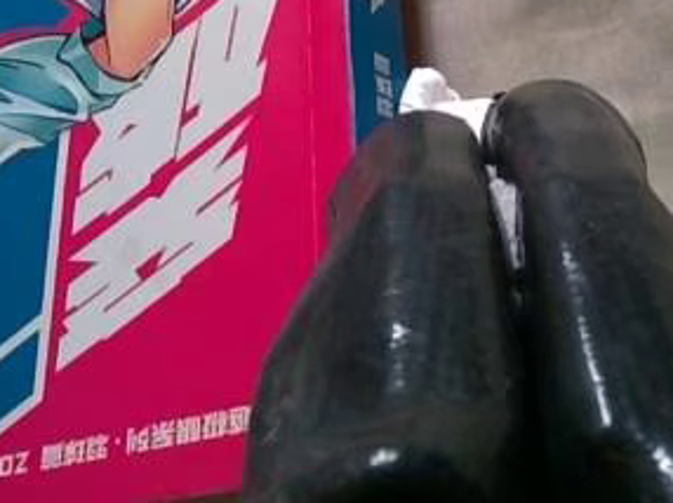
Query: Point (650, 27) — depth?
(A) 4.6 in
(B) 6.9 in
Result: A
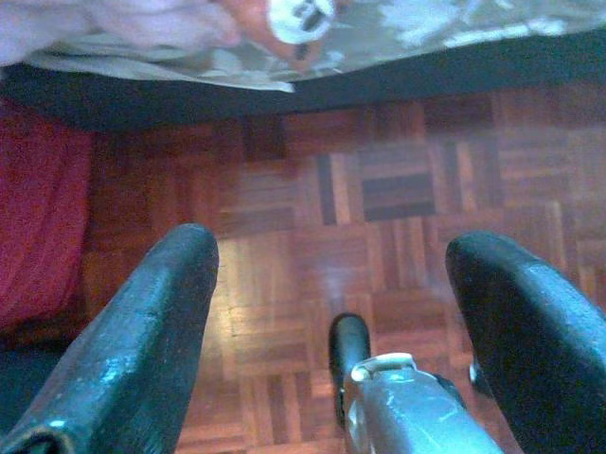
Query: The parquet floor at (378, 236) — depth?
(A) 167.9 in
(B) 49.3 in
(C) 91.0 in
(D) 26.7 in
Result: D
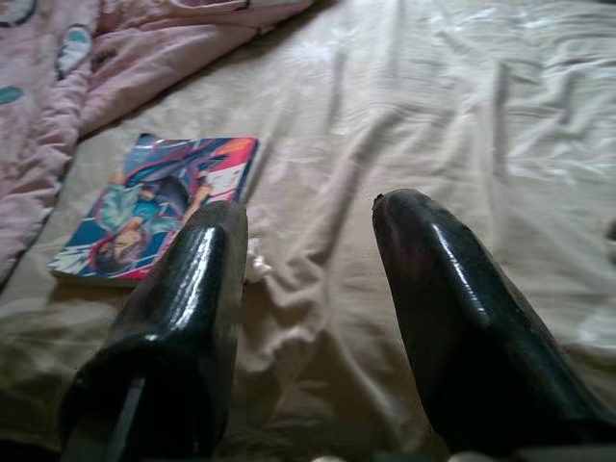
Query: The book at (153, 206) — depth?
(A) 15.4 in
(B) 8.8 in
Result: A
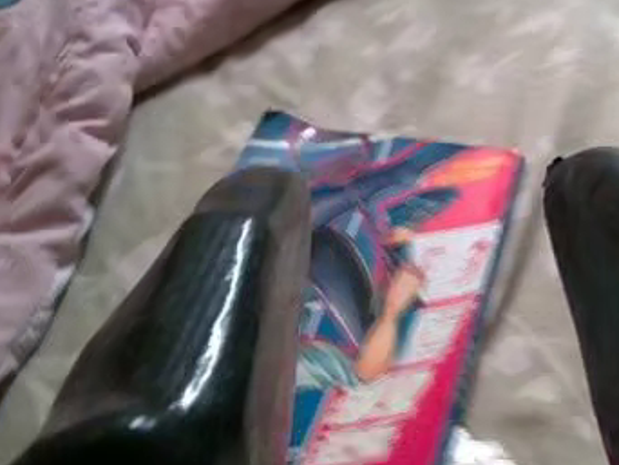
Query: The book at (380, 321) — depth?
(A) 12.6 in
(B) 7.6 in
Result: A
